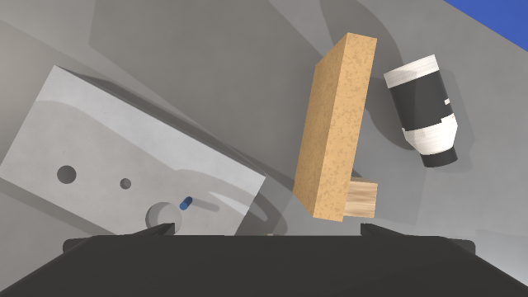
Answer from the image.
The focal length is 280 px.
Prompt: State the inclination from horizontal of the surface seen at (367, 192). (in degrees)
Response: 0 degrees.

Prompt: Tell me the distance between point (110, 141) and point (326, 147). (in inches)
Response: 7 in.

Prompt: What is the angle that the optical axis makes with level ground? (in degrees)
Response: 86 degrees.

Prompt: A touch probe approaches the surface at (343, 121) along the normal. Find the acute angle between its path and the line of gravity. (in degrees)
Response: 0 degrees.

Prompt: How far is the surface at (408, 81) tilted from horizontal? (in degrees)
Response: 41 degrees.

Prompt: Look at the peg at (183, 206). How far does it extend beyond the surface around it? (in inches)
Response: 1 in.

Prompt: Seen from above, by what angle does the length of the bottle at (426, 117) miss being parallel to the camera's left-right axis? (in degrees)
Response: 69 degrees.

